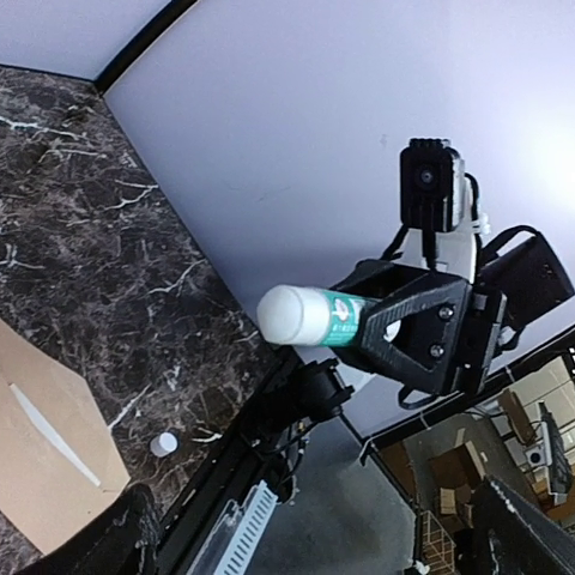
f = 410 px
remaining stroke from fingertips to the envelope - 0.162m
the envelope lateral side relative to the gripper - left
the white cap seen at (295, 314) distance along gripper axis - 0.070m
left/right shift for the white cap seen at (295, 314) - left by 0.007m
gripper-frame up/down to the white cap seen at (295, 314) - up by 0.018m
